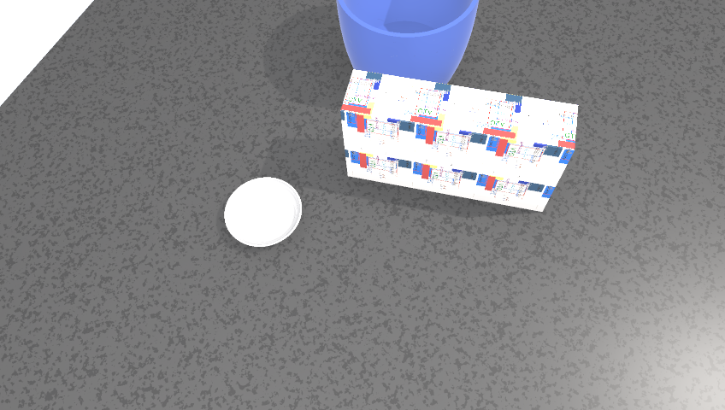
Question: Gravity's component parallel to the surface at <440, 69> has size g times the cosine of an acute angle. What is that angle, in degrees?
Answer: 7 deg

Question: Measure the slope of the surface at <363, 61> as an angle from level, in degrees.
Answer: 85 deg

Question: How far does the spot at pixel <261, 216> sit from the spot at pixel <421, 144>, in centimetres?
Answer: 14.6 cm

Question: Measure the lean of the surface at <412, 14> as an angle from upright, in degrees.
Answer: 14 deg

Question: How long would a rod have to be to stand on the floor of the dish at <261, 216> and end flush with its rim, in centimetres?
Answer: 0.8 cm

